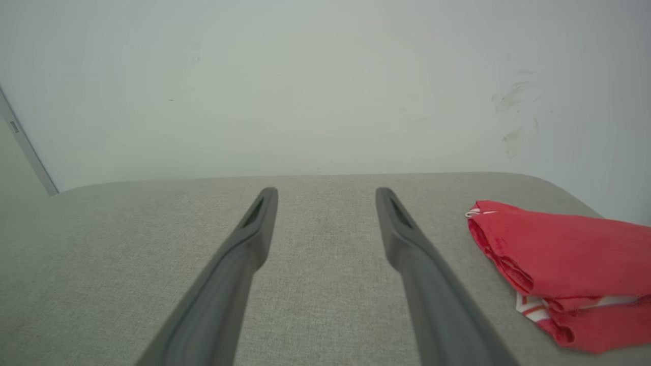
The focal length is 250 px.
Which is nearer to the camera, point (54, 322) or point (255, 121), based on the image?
point (54, 322)

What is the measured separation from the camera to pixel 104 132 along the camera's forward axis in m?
0.742

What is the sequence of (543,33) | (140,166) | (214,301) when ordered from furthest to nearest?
1. (140,166)
2. (543,33)
3. (214,301)

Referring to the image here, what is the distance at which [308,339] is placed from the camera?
0.205 m

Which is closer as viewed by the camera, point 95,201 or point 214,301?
point 214,301

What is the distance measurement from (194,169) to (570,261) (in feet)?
2.678

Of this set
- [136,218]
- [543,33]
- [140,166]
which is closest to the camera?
[136,218]

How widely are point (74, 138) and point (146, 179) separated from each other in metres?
0.269

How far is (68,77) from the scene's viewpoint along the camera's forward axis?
677 millimetres

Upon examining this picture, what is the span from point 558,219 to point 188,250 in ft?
1.467

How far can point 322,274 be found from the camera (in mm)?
261

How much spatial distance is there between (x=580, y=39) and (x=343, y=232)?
0.634 m

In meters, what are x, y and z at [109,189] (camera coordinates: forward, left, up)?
(0.555, 0.495, -0.024)

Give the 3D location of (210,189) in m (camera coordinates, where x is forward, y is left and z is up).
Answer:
(0.484, 0.223, -0.020)

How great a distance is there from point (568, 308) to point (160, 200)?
0.566m

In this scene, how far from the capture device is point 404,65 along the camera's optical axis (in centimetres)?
55.1

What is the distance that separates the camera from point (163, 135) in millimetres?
713

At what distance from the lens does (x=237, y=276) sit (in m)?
0.068

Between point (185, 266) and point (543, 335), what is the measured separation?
0.357m

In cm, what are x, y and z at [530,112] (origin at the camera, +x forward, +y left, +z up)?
(55.0, -47.1, 15.3)

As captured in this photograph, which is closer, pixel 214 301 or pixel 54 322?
pixel 214 301

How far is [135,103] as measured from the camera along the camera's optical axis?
0.685m

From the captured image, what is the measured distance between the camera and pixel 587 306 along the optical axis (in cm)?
18.6
